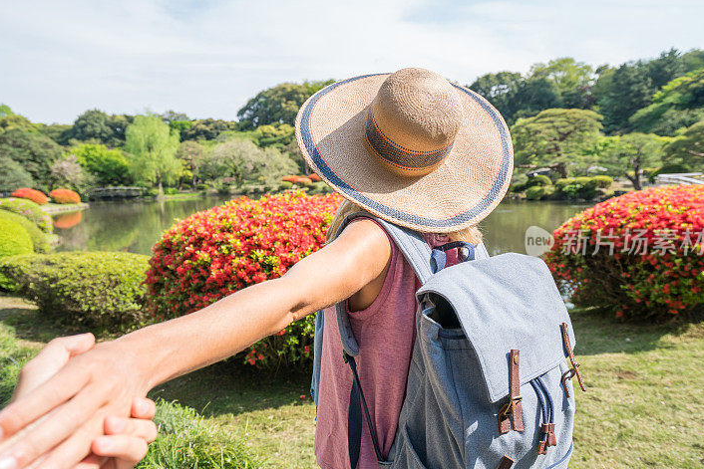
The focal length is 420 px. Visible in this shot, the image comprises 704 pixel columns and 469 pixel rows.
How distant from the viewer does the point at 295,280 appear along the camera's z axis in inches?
29.0

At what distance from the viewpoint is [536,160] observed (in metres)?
27.0

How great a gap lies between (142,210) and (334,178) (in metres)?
30.8

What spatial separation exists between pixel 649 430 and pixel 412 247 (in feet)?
9.80

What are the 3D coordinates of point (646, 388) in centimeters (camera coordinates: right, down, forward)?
(236, 124, 341)

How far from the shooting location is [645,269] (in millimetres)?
4623

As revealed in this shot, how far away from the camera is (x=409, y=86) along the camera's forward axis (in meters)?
1.03

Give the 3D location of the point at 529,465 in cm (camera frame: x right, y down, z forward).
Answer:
(38, 50, 91)

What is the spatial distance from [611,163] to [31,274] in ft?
82.2

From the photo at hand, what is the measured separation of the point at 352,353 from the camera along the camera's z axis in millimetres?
1006

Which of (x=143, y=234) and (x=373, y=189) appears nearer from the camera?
(x=373, y=189)

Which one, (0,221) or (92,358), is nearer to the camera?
(92,358)

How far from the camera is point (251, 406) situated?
3602mm

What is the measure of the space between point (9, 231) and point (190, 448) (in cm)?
945

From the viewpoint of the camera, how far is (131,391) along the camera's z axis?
0.50 m

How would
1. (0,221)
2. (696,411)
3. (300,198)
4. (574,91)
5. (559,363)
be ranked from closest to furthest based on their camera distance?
(559,363)
(696,411)
(300,198)
(0,221)
(574,91)

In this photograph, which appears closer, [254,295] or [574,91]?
[254,295]

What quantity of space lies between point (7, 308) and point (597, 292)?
9.21 metres

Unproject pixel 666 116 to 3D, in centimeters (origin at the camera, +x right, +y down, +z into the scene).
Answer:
(2046, -771, 2793)

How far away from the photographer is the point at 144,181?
40.4 m

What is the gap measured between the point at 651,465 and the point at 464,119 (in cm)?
260

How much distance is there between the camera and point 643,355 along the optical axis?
4071 millimetres

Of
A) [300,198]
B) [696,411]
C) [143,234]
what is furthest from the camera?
[143,234]
